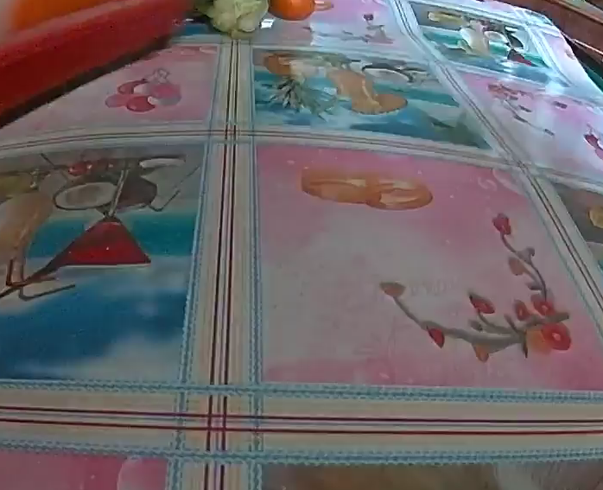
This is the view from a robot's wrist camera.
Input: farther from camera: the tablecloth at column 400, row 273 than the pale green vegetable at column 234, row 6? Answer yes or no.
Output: no
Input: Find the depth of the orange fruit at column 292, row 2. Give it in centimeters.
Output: 39.4 centimeters
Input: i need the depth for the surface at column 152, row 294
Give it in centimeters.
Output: 15.4 centimeters
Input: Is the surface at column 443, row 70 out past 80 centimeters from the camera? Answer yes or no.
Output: no
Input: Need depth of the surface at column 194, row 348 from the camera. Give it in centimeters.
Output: 14.0 centimeters
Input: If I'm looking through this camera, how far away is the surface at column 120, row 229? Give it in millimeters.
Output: 177 millimeters
